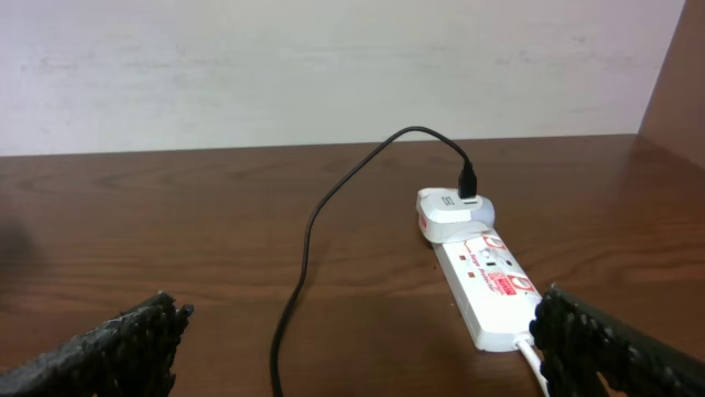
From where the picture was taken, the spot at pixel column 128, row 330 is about 3.0 in away.
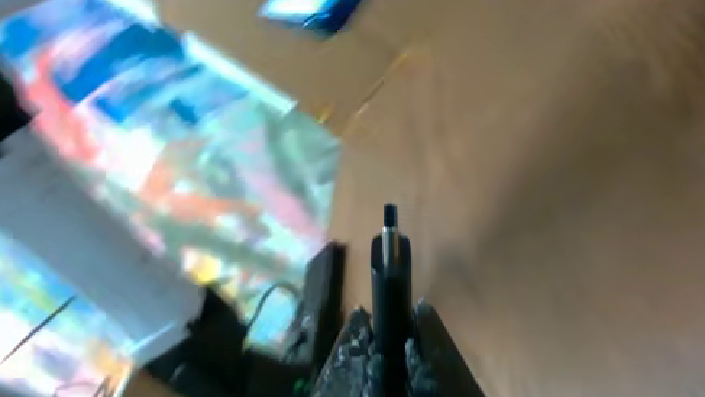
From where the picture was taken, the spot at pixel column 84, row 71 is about 36.6 in away.
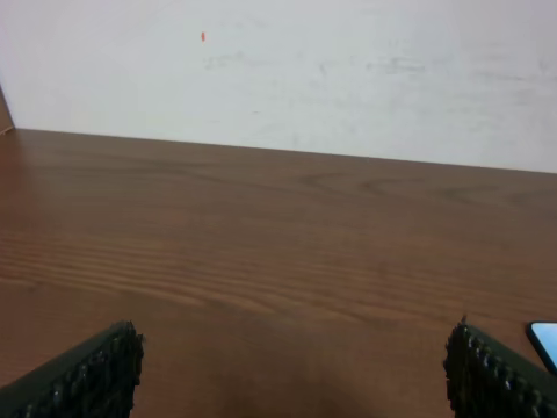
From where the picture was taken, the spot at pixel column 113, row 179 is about 20.5 in away.
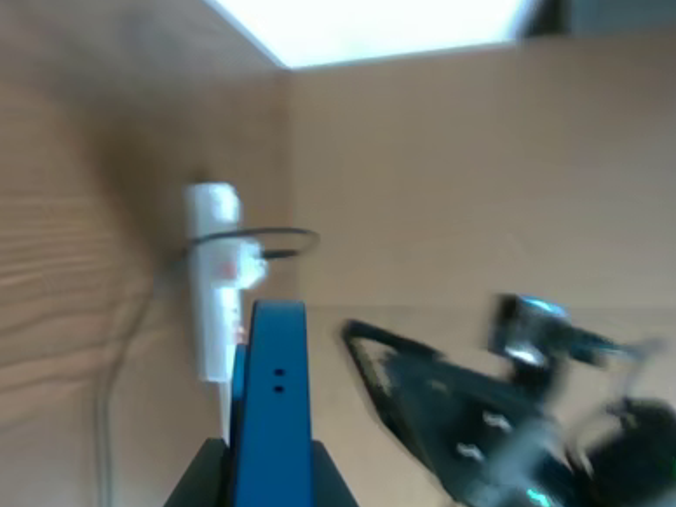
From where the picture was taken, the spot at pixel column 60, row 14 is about 14.0 in away.
